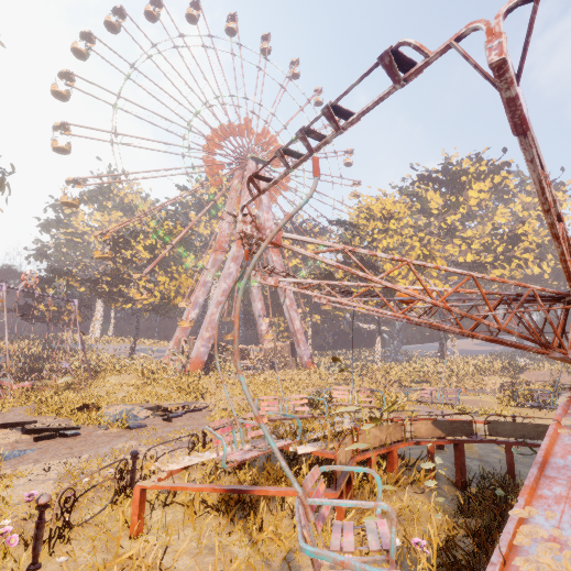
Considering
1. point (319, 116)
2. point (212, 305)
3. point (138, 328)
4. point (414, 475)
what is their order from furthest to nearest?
point (138, 328)
point (212, 305)
point (414, 475)
point (319, 116)

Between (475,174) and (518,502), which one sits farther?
(475,174)

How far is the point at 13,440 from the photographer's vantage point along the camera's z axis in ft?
35.9

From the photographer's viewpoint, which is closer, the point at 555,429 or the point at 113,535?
the point at 555,429

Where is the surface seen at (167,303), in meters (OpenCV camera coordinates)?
(-15.74, 2.24, 47.52)

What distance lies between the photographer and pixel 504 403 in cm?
1912

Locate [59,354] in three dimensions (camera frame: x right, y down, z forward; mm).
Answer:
(-30660, 9311, 48652)

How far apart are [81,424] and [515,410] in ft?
59.3

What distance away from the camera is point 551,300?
5194mm

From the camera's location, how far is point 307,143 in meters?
2.52

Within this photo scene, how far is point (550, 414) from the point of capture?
16.2 metres

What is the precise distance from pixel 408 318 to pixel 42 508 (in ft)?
17.5

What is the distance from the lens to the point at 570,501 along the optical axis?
295 centimetres

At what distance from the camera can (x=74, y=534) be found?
4900mm

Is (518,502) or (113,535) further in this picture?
(113,535)

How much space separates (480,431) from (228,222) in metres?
39.3

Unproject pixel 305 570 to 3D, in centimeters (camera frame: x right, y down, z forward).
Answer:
(23, 333, 416)

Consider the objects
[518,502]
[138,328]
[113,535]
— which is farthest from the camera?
[138,328]

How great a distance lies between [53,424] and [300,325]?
31.8 m

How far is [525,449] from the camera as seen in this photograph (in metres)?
10.4

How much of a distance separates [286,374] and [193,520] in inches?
1365

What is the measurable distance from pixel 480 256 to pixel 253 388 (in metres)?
34.0

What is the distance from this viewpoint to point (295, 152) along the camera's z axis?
281 centimetres
